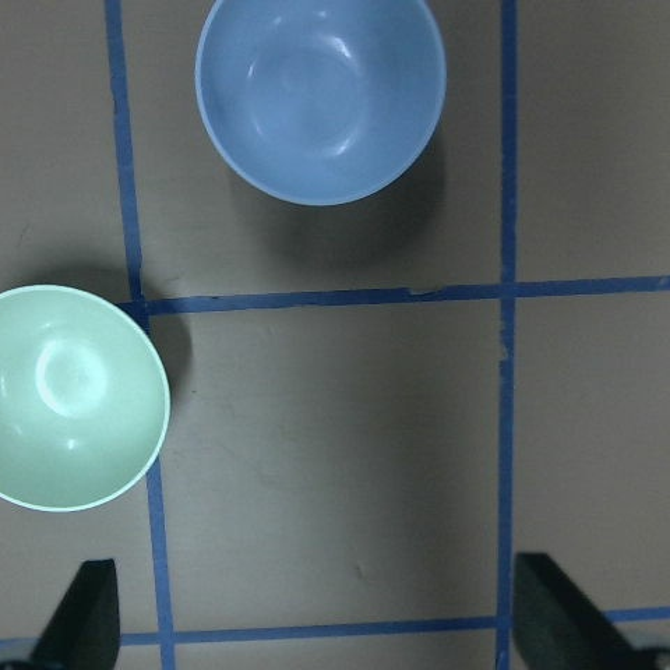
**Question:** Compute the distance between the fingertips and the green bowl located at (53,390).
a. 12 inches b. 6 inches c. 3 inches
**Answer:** a. 12 inches

